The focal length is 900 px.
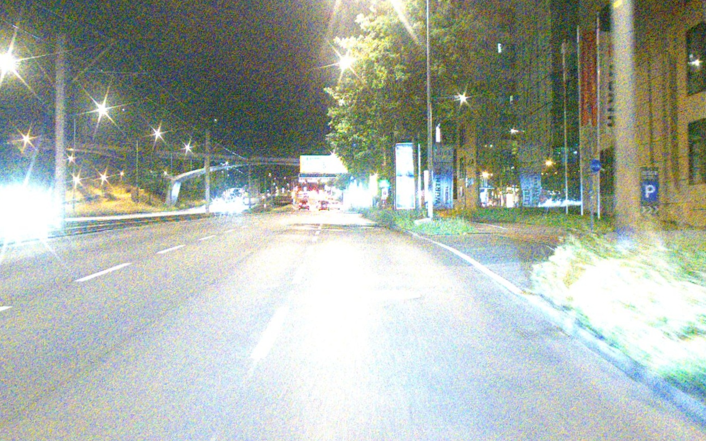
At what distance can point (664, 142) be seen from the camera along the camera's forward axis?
36843mm

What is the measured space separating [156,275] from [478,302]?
5.59 m

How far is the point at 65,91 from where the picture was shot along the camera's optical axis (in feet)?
116

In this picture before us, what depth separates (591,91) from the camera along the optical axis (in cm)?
3781

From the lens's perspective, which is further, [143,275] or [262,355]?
[143,275]

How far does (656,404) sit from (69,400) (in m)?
4.14

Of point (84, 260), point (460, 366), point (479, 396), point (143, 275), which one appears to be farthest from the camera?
point (84, 260)

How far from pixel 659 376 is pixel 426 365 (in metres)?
1.89

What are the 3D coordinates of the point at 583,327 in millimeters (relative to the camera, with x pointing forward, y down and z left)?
(9139, 1039, -2360)

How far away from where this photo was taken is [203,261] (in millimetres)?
17464

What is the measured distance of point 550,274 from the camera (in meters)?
11.9

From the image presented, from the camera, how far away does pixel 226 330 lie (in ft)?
31.2

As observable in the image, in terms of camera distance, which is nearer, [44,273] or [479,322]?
[479,322]

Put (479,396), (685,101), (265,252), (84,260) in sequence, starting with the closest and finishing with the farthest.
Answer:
1. (479,396)
2. (84,260)
3. (265,252)
4. (685,101)

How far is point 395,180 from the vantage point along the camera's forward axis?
58020mm

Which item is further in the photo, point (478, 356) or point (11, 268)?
point (11, 268)

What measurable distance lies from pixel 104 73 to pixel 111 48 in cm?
99

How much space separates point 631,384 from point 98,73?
31.7 metres

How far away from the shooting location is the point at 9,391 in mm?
6549

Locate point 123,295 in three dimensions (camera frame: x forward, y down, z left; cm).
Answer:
(1202, 93, 302)

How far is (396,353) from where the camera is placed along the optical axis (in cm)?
820

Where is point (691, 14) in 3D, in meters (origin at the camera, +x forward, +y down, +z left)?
(33.57, -7.55, -12.98)

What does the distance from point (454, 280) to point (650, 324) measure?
23.5 feet
